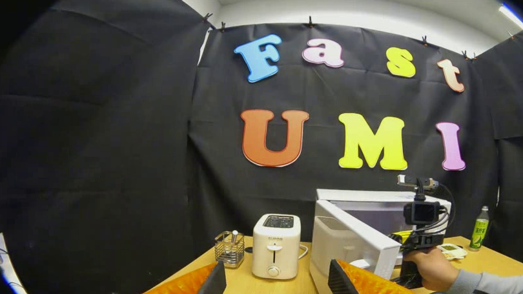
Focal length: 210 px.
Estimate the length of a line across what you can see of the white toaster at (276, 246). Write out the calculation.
Real size ≈ 11.0 cm
Opposite edges: (253, 245), (299, 247)
Size in pixels = sqrt((299 - 253)^2 + (247 - 245)^2) = 46 px
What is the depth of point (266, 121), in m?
0.88
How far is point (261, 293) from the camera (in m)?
0.40
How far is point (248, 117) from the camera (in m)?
0.88
